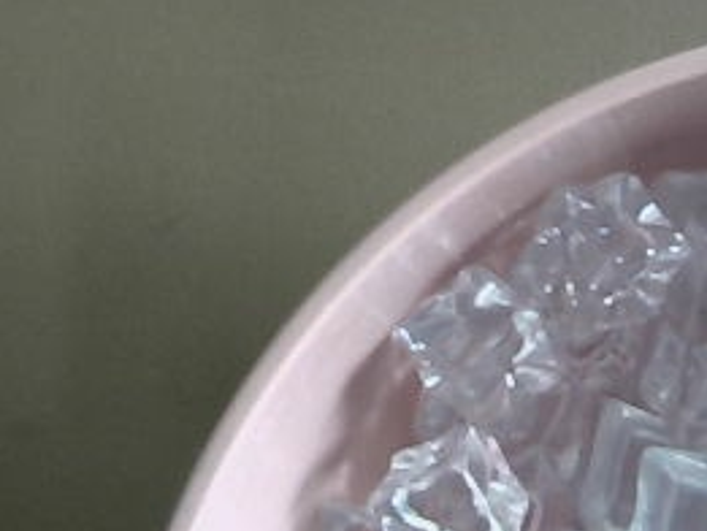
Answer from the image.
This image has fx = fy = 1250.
Input: Need depth of pixel (320,44) from the camera. I need it in centimetres.
Output: 25.7 cm.
Input: What's the distance between pixel (69,323) and pixel (71,453)? I need it in centimetres.
Output: 2.6 cm.
Input: Which is more close to camera, pixel (71,453) or pixel (632,445)?
Output: Pixel (632,445).
Input: How far is it from pixel (632,445) over to pixel (526,497)? I need it in centimetres.
Output: 1.9 cm.
Input: If I drew a straight line from pixel (320,44) to pixel (372,117), how long would it be? I need it in centimetres.
Output: 1.8 cm.
Input: I want the one farther from the camera, pixel (526,497) or pixel (55,1).
Output: Pixel (55,1).
